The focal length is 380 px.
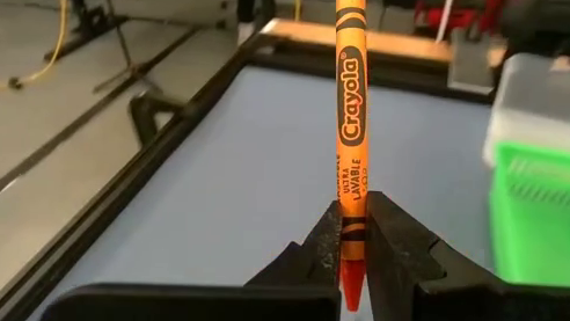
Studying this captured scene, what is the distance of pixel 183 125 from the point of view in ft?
1.369

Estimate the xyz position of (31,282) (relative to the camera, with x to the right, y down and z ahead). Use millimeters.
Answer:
(-183, 88, 281)

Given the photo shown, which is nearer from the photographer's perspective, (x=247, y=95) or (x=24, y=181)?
(x=247, y=95)

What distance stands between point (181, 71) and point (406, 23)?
1544 millimetres

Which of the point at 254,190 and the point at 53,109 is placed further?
the point at 53,109

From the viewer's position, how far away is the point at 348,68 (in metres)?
0.099

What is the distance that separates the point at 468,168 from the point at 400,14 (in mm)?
2618

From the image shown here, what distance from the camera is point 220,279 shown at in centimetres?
29.3

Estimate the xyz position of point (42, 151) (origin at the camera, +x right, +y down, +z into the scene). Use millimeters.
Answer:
(-1075, -42, 1702)

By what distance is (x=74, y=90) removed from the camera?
6.805 feet

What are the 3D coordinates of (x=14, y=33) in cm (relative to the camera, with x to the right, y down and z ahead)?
(-191.0, -90.2, 268.2)

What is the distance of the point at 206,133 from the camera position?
0.428 metres

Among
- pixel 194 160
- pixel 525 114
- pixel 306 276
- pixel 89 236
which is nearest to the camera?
pixel 306 276

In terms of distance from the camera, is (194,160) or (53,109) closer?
(194,160)

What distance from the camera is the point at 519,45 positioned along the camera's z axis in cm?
40.8

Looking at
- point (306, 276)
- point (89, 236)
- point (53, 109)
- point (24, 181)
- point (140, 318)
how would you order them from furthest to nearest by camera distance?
point (53, 109) > point (24, 181) > point (89, 236) > point (306, 276) > point (140, 318)

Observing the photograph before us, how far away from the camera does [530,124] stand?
1.363 feet

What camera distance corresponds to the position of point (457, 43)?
531mm

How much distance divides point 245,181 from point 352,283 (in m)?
0.284

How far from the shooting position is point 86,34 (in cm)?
256.1

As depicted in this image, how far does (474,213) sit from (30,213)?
1583 mm

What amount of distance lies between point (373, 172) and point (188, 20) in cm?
272.2

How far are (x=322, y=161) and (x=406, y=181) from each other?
8.5 cm
